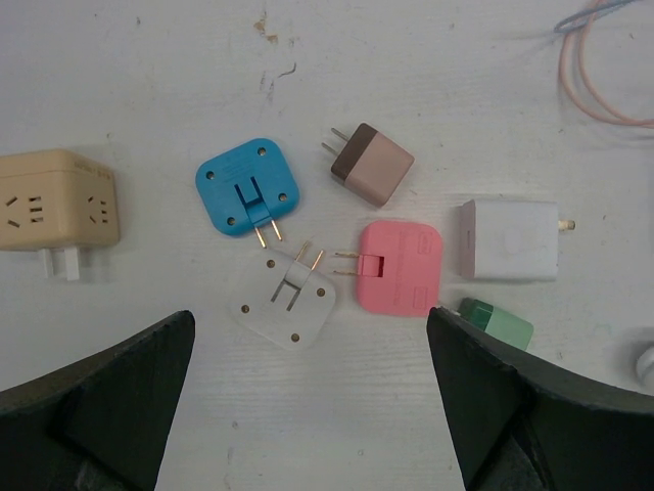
(1) The white cube at pixel [511, 241] is less than 45 cm from camera, true?
Solution: yes
(2) What's the z-distance of the beige socket block at pixel [57, 201] from the camera in cm? Roughly is fine.
Solution: approx. 24 cm
(3) how far is the white cube at pixel [511, 241] from the beige socket block at pixel [57, 201] in real life
(in cm) Roughly is fine.
Solution: approx. 28 cm
(4) the depth at pixel [83, 140] in cm? Roughly is fine.
Solution: approx. 29 cm
